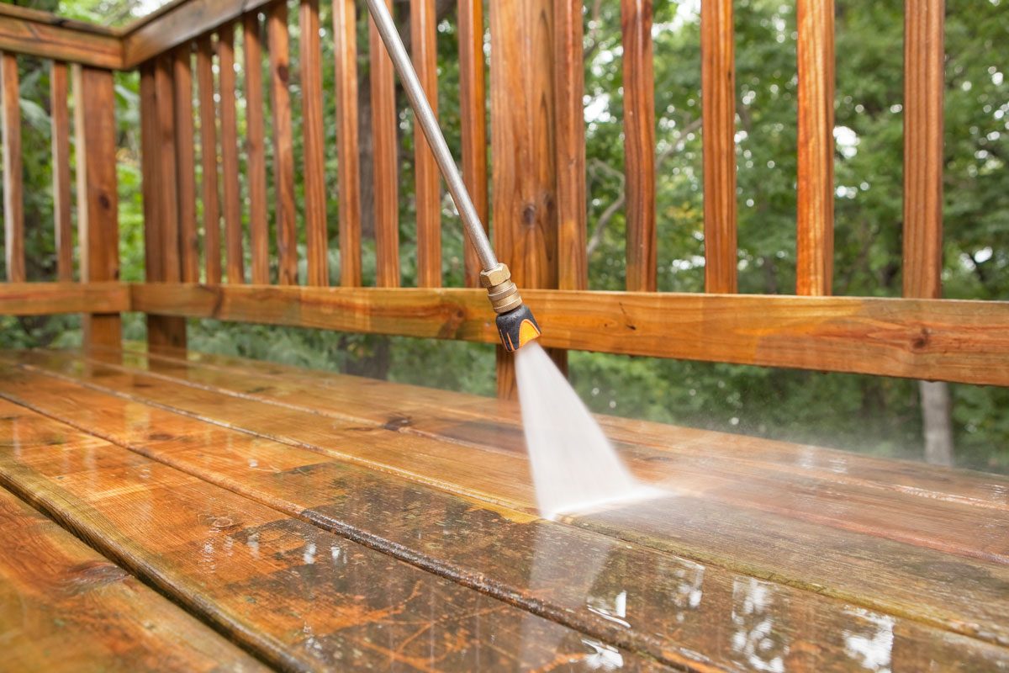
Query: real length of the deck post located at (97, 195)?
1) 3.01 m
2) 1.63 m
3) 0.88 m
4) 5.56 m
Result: 3
